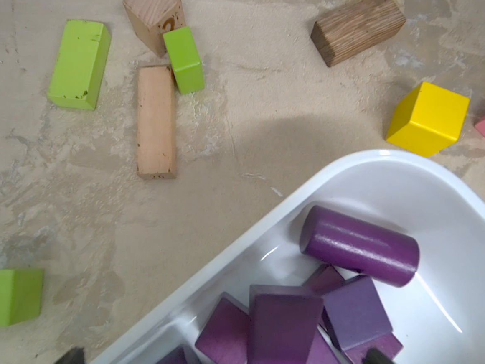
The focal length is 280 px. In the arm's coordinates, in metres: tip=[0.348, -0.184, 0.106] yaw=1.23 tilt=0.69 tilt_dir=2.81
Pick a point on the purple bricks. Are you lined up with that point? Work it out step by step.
Purple bricks: at (283, 327)
Spot straight below the gripper: (226, 326)
Offset right in the picture ≈ 0.028 m
Offset up in the picture ≈ 0.002 m
Picture right, in the arm's axes = (cos(yaw), sin(yaw)) = (cos(1.23), sin(1.23)) = (0.334, 0.942)
Picture up, in the arm's axes = (-sin(yaw), cos(yaw)) = (-0.942, 0.334)
Move = offset right * picture right + offset up * picture up = 0.028 * (0.334, 0.942) + 0.002 * (-0.942, 0.334) = (0.007, 0.027) m
New position = tip + move = (0.348, -0.184) + (0.007, 0.027) = (0.355, -0.157) m
Distance to move = sqrt(0.007^2 + 0.027^2) = 0.028 m
Lined up (within 0.02 m)? 0.028 >= 0.02, so no
